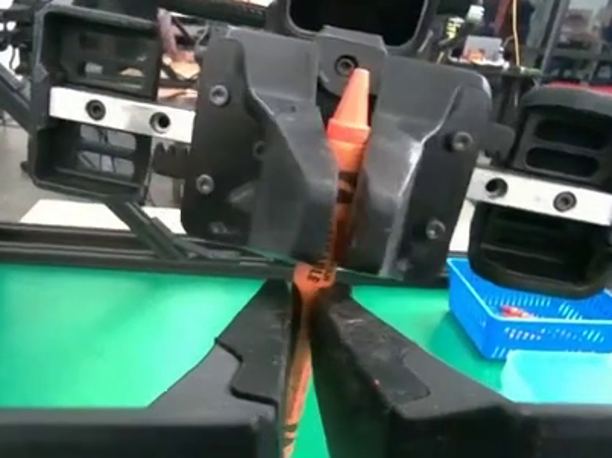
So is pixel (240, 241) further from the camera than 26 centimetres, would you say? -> no
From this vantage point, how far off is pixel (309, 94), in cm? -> around 11.8 centimetres
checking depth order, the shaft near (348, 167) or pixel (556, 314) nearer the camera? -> the shaft near (348, 167)
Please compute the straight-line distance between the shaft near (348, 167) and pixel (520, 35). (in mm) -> around 4763 millimetres
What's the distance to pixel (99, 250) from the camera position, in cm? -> around 56.0 centimetres
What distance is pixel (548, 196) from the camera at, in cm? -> around 14.8 centimetres
